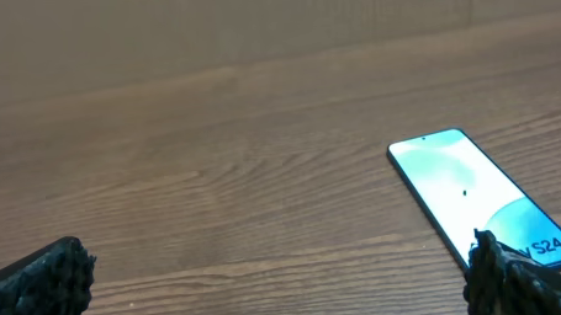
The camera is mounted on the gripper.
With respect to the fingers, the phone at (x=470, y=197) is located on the right.
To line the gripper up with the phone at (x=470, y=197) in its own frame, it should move 0.144 metres to the right and 0.120 metres down.
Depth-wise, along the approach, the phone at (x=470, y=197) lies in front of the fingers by 0.179 metres.
